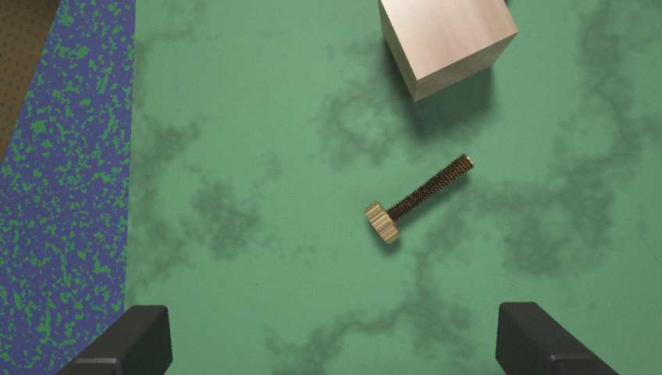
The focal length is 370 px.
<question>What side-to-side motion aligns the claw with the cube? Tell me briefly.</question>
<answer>Best guess: 0.040 m to the right.</answer>
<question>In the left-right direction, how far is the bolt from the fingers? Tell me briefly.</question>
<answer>Roughly 0.045 m to the right for the bolt.</answer>
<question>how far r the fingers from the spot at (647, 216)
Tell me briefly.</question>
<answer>Roughly 0.149 m.</answer>
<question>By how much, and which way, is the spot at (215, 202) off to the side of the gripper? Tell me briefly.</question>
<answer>Close to 0.060 m to the left.</answer>
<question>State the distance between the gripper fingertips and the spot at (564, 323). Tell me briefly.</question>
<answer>Looks like 0.129 m.</answer>
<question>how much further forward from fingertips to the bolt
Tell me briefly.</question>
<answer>About 0.079 m along the axis.</answer>
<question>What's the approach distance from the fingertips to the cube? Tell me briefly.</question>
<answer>Looks like 0.064 m.</answer>
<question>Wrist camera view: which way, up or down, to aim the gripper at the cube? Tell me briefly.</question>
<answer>Camera frame says up.</answer>
